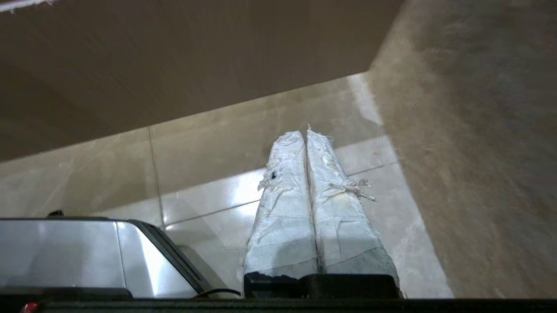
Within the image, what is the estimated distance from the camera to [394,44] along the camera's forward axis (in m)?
0.56

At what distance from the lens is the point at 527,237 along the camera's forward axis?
1.225 ft

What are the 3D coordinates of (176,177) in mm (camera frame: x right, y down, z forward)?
(-247, 45, 666)

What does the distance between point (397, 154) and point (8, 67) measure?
695mm

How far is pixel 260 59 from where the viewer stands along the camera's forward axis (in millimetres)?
408

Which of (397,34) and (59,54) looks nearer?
(59,54)

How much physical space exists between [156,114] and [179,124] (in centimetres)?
24.9

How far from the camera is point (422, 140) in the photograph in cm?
55.3

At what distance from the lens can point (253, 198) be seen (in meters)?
0.65

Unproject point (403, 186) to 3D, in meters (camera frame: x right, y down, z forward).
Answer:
(0.294, 0.065, 0.654)

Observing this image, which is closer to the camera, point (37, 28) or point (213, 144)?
point (37, 28)

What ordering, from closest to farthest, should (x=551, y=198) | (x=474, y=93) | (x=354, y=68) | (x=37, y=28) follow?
(x=37, y=28), (x=551, y=198), (x=474, y=93), (x=354, y=68)

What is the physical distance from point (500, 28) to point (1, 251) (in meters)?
0.72

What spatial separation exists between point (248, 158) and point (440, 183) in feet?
1.36

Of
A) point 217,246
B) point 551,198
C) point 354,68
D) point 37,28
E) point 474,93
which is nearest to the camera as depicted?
point 37,28

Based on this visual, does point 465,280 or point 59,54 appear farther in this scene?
point 465,280

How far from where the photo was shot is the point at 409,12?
490 millimetres

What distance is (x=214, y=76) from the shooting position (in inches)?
16.42

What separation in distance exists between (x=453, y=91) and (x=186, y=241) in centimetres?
59.9

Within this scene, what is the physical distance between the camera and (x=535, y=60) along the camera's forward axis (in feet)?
0.99

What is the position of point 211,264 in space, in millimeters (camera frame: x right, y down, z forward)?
(-149, 233, 611)

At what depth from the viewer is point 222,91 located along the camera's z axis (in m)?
0.46

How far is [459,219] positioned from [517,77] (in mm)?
280
